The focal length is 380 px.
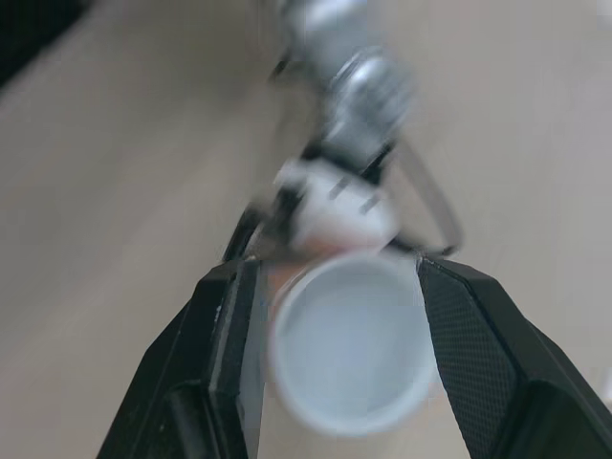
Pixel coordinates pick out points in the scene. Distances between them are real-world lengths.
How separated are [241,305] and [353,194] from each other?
158mm

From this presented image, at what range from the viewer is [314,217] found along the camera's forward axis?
0.680ft

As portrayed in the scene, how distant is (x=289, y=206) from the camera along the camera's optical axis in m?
0.225

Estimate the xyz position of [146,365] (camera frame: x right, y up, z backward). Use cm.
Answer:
(-2.7, -2.3, -6.3)

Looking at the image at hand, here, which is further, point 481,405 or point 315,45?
point 315,45

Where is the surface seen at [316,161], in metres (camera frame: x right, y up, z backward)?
(0.007, 0.048, -0.264)

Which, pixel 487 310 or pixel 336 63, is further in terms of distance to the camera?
pixel 336 63

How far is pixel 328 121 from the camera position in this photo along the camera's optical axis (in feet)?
0.863

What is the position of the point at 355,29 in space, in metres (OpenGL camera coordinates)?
(0.031, 0.133, -0.247)

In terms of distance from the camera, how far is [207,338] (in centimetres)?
6.3

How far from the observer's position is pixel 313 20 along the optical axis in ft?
0.789

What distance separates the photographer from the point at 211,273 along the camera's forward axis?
82 millimetres

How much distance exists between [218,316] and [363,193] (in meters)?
0.169

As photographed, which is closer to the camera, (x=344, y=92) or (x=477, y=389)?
(x=477, y=389)

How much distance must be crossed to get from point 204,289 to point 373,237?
0.148m

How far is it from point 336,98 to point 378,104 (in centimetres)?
2.9

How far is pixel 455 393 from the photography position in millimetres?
80

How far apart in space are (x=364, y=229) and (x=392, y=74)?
0.118 metres

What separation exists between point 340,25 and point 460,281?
21.9cm

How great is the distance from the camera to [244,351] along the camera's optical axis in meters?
0.065

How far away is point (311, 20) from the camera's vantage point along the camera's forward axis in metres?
0.240
